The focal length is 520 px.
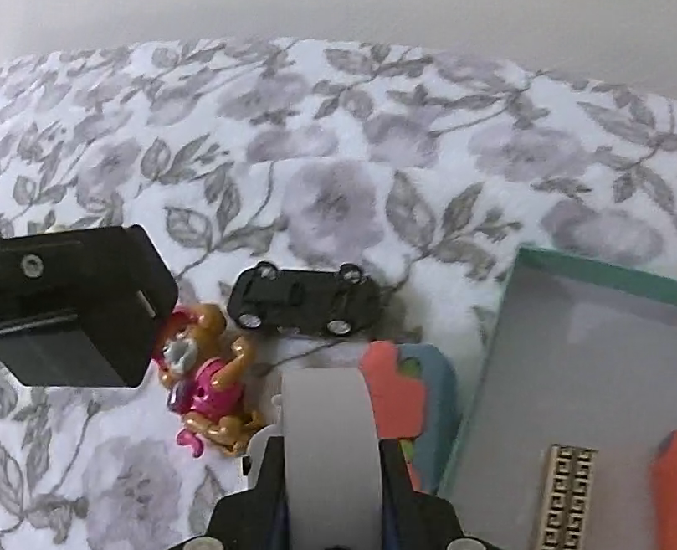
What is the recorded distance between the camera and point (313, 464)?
3.86 inches

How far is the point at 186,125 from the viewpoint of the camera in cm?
39.4

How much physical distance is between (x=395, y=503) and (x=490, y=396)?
0.466ft

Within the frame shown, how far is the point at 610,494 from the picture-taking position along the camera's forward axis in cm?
18.3

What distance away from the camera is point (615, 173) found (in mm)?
285

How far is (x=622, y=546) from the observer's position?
0.168 metres

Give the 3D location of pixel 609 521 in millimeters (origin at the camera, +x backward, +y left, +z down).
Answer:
(-175, -114, 100)

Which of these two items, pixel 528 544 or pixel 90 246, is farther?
pixel 528 544

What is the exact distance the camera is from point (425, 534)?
82 millimetres

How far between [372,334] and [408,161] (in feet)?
0.406

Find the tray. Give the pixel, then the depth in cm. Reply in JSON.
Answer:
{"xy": [494, 362], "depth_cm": 22.7}

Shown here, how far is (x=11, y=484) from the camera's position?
23.6cm

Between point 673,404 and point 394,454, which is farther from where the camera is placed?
point 673,404

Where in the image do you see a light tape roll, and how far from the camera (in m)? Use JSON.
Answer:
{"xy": [326, 455], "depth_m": 0.099}

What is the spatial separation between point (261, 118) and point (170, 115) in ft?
0.301

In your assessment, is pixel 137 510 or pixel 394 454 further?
pixel 137 510

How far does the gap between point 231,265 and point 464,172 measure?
0.150 m

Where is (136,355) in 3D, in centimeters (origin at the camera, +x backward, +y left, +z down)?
(-13.6, 5.7, 2.2)

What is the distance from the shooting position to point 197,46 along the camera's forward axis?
1.576 feet
